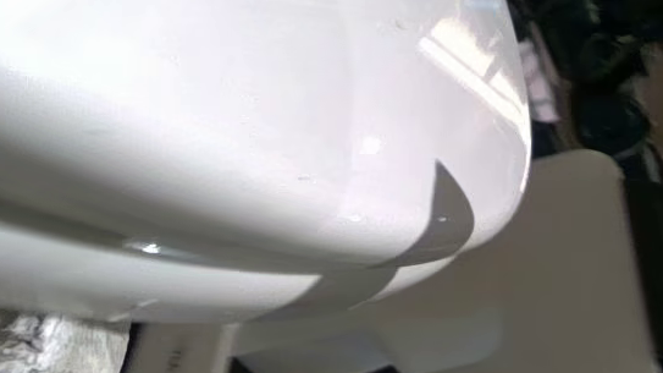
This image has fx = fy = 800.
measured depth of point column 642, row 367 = 27.9 cm
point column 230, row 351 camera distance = 39.4 cm
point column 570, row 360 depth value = 29.7 cm
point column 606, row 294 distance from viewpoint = 31.0 cm
